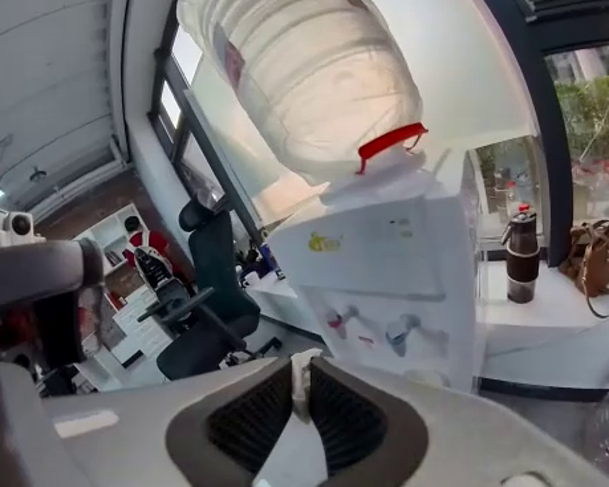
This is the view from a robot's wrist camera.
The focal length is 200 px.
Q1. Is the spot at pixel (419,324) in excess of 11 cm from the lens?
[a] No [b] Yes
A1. [b]

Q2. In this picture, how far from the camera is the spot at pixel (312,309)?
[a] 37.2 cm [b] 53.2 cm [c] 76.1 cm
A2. [a]

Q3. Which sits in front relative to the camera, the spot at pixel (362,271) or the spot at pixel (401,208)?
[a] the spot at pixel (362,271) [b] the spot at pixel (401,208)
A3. [b]

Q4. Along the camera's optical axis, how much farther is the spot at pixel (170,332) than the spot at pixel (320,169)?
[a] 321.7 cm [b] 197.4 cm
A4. [b]

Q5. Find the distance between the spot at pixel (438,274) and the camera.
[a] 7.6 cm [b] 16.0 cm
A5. [b]

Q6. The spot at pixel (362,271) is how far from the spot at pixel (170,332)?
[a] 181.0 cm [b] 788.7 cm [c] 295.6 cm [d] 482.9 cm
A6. [c]

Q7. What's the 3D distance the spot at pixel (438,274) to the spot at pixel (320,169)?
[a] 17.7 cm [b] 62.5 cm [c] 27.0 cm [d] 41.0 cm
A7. [a]

